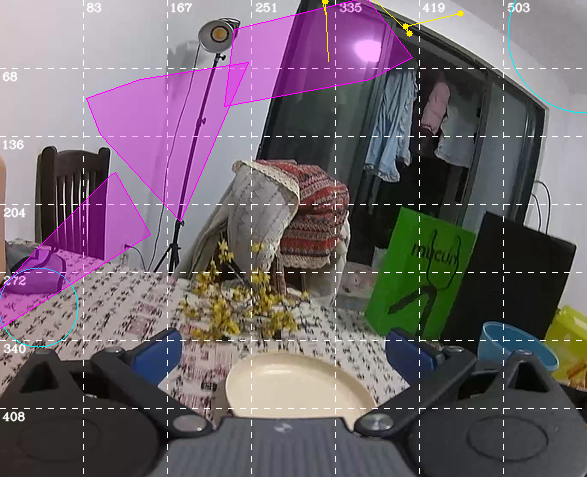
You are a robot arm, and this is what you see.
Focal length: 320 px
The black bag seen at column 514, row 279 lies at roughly 0.60 m from the camera.
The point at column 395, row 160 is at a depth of 2.76 m.
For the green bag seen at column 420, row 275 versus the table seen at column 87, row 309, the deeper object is the green bag.
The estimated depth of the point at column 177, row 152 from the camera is 1.67 m.
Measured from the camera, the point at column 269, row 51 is 1.76 m away.
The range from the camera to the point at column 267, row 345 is 0.52 m.
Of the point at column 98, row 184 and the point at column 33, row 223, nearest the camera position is the point at column 33, row 223.
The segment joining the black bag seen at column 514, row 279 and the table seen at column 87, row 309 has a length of 0.87 m.
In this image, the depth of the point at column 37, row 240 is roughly 0.69 m.
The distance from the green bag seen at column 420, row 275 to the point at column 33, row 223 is 0.99 m.
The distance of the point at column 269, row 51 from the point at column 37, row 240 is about 1.68 m.
